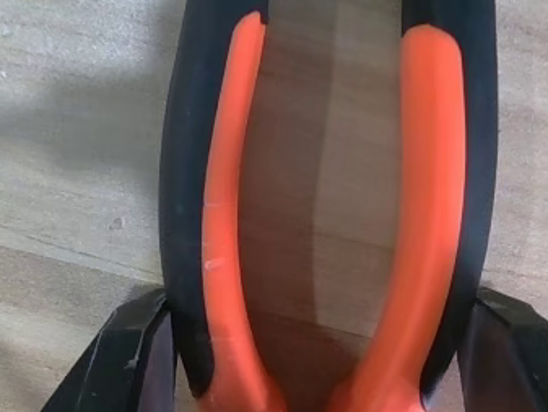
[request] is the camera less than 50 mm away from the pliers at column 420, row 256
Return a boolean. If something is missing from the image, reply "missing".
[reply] false
